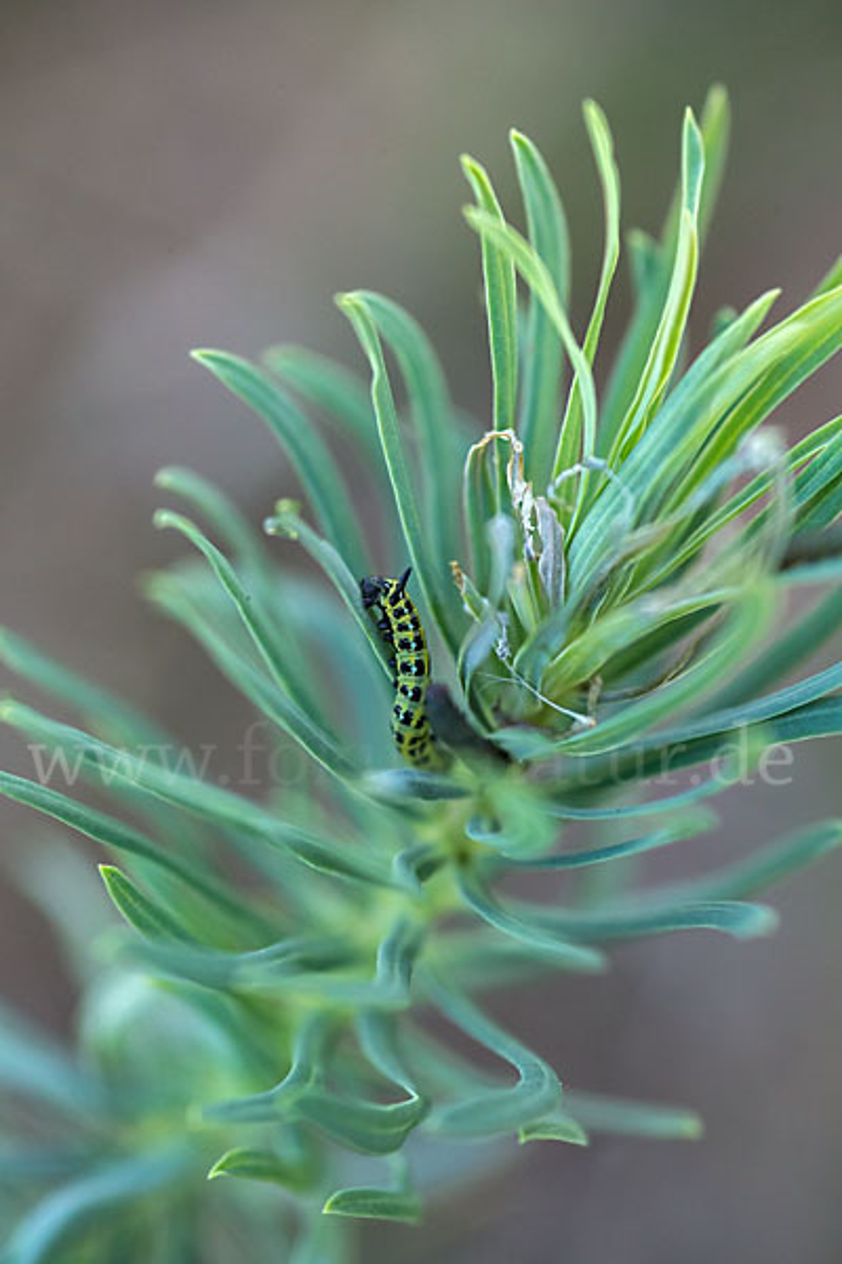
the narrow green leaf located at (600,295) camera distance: 9.8 centimeters.
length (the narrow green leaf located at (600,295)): 2.5 centimeters.
